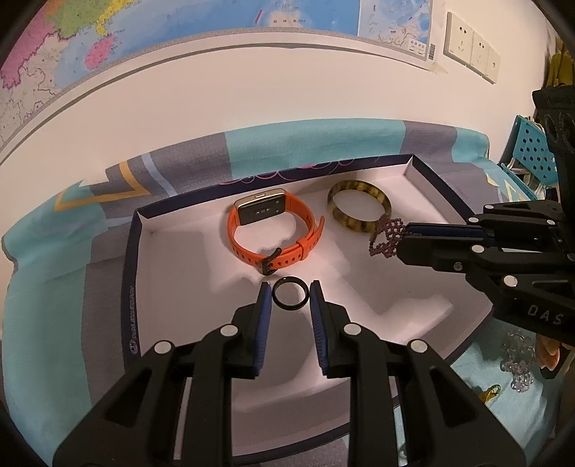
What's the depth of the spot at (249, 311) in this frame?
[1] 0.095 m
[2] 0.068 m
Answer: [1] 0.095 m
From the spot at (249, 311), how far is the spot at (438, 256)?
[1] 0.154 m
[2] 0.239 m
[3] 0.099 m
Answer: [3] 0.099 m
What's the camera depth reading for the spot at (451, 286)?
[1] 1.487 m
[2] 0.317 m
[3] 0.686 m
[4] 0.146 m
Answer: [4] 0.146 m
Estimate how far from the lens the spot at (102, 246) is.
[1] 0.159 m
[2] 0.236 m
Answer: [1] 0.159 m
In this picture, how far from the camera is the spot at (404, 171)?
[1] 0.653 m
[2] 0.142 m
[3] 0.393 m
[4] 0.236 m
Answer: [4] 0.236 m
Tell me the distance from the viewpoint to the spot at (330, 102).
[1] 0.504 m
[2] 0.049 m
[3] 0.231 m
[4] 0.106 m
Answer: [3] 0.231 m
